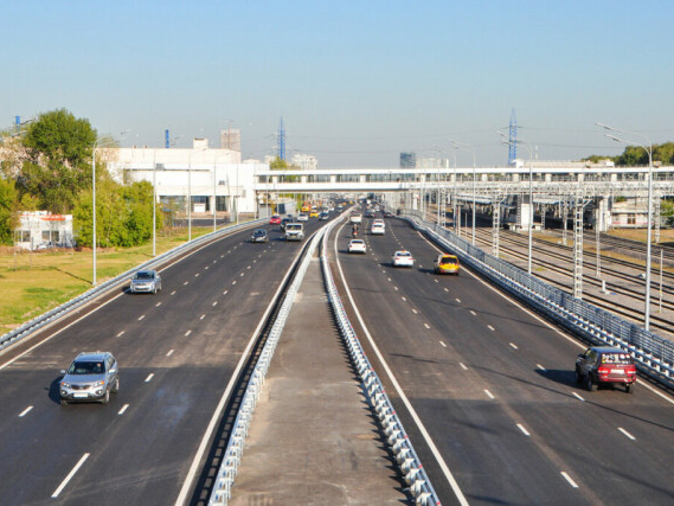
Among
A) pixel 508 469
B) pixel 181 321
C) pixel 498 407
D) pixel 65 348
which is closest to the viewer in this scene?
pixel 508 469

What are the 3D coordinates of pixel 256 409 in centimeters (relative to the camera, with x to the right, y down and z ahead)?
(-249, 483, 2551)

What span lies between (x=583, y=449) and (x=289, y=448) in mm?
7712

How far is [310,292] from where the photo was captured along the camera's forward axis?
5345 cm

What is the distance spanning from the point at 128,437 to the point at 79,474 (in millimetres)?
3348

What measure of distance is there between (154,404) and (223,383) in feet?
11.9

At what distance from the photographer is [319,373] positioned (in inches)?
1210

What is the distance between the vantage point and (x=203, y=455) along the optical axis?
69.0 ft

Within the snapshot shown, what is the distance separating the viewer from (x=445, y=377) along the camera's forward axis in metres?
31.0

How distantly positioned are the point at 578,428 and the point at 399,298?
93.9 ft

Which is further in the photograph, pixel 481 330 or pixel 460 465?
pixel 481 330

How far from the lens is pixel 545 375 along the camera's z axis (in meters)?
31.7

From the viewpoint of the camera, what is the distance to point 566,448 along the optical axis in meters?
21.9

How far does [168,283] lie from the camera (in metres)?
58.5

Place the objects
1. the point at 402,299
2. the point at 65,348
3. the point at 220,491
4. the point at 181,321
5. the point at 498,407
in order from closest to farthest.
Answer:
the point at 220,491, the point at 498,407, the point at 65,348, the point at 181,321, the point at 402,299

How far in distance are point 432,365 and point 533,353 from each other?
5566 mm

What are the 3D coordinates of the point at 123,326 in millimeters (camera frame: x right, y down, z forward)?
(-10818, 3728, 41823)

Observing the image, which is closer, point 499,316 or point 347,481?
point 347,481

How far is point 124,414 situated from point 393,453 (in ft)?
30.4

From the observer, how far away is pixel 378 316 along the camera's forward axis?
45.0 m

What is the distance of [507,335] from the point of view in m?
40.2

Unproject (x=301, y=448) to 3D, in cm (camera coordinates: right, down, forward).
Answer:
(-92, 504, 2129)
